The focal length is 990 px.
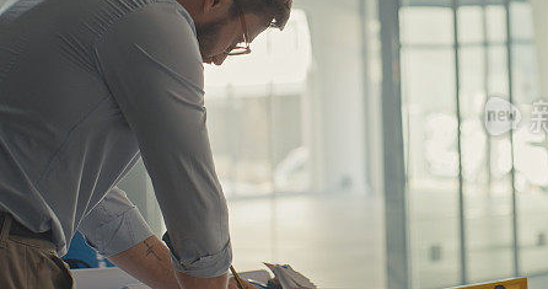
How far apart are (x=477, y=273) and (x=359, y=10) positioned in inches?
99.8

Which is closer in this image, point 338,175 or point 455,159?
point 455,159

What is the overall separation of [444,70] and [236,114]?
1972 mm

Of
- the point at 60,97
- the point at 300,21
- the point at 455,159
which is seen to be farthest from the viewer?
the point at 300,21

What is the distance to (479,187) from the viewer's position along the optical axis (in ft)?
21.2

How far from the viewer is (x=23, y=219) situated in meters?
1.40

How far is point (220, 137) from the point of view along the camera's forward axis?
7.91 meters

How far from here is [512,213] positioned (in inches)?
257

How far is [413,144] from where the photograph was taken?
6.53 metres

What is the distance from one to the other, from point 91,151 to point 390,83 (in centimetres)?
524

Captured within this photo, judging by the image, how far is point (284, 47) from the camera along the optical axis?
25.9ft

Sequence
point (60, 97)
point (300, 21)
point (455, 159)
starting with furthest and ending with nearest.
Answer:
point (300, 21) → point (455, 159) → point (60, 97)

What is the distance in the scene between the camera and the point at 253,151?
7.96m

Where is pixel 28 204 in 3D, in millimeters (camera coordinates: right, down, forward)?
(-343, 84, 1394)

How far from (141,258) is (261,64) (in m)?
5.92

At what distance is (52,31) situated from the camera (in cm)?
141

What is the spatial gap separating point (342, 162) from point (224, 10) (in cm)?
678

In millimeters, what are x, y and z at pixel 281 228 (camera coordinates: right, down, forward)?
(64, 674, 8055)

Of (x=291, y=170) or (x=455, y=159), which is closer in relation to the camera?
(x=455, y=159)

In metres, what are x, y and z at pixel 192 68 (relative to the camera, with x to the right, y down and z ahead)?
(-0.12, -0.11, 1.42)

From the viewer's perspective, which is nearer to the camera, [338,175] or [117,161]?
[117,161]

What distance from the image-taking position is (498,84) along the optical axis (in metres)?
6.43

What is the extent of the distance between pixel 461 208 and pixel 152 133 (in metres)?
5.29
